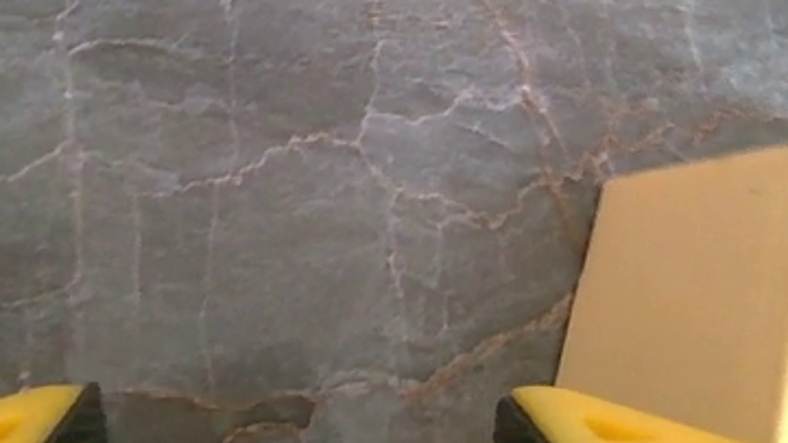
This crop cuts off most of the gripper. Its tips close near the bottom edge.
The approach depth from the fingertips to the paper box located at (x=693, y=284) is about 21 mm.
